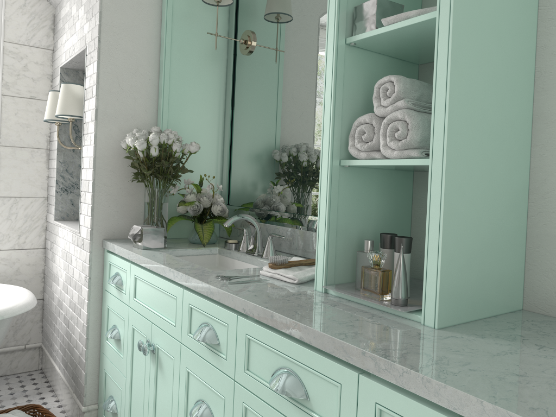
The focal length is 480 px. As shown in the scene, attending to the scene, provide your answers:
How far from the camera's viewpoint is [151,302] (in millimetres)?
2131

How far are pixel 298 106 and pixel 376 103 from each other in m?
0.98

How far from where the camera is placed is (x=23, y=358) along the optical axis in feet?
11.8

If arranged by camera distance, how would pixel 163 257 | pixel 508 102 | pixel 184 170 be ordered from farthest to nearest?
pixel 184 170, pixel 163 257, pixel 508 102

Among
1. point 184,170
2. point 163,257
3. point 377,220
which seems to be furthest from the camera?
point 184,170

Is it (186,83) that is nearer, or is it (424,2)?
(424,2)

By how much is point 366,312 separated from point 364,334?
216 millimetres

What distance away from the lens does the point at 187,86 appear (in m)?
2.91

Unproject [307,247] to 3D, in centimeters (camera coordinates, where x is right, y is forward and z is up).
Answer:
(15, 236, -29)

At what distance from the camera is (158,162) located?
109 inches

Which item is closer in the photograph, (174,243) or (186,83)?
(174,243)

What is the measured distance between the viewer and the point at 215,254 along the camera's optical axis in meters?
2.62

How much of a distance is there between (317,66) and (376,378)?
5.39ft

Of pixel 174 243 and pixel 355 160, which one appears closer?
pixel 355 160

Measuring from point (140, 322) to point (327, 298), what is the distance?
1.07 m

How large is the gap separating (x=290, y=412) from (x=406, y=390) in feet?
1.31

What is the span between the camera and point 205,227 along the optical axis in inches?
102

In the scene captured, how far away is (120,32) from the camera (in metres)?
2.73

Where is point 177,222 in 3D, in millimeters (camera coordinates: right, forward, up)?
(-606, 2910, -209)

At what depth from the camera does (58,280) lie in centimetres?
326

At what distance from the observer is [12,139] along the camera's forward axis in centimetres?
349

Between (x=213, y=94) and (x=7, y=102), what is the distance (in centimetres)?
161

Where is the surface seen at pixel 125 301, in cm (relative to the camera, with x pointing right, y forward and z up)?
(-76, 240, -56)
